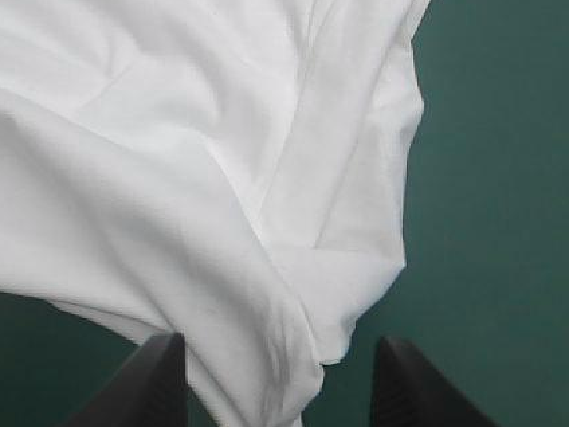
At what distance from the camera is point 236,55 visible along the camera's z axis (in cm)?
33.1

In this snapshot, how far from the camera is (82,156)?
29.6 cm

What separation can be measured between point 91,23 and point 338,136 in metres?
0.14

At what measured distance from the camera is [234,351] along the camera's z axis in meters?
0.29

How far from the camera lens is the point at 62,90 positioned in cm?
33.5

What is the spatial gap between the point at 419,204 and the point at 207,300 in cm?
11.3

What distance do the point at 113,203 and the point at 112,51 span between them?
0.09 metres

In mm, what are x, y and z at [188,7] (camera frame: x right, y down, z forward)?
(-49, -104, 335)

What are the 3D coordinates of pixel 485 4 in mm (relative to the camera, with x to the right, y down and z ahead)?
(98, -102, 329)

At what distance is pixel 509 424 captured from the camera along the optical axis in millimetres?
311

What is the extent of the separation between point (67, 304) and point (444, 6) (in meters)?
0.24

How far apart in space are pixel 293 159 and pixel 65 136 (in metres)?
0.11

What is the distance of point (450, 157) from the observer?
0.32 metres

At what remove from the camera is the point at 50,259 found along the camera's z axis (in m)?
0.32

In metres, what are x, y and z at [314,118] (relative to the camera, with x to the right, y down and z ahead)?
(0.014, -0.045, 0.316)

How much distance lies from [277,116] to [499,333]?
148 millimetres

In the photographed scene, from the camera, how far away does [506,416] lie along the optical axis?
1.022ft

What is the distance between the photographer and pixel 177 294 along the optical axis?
294mm
